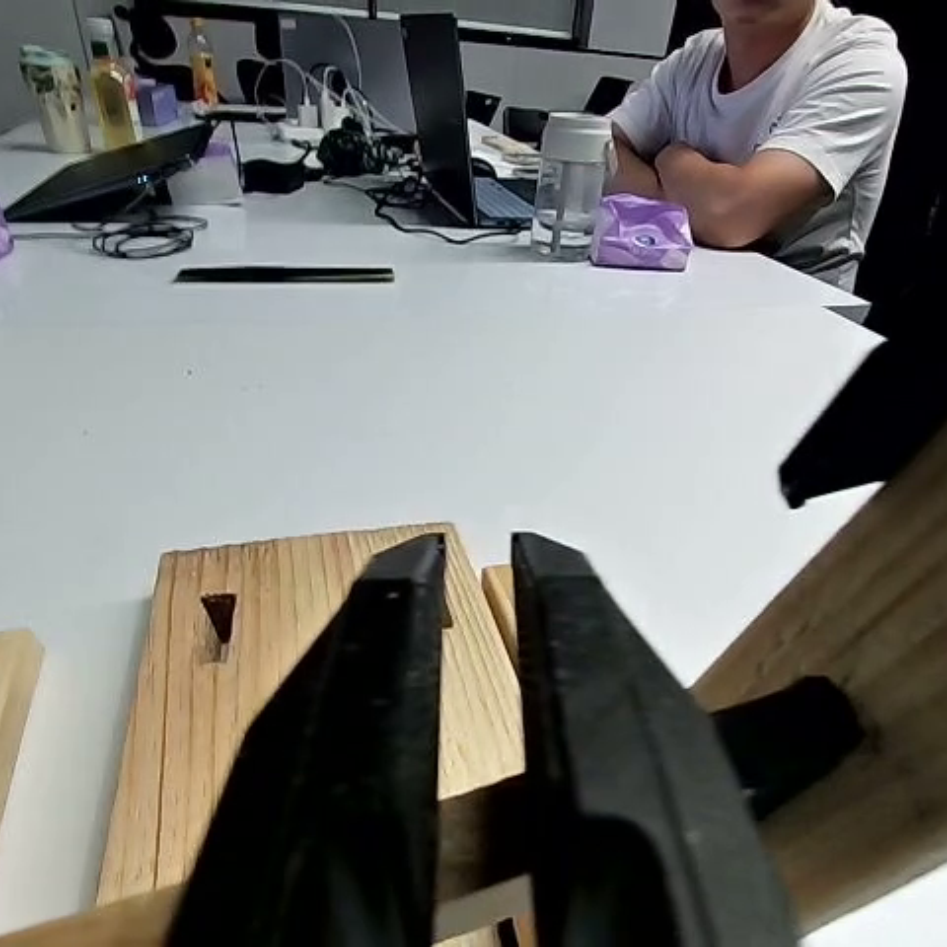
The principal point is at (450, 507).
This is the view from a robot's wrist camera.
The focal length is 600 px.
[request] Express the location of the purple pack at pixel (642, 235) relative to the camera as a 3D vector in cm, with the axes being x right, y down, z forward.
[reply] [22.4, -34.7, 75.1]
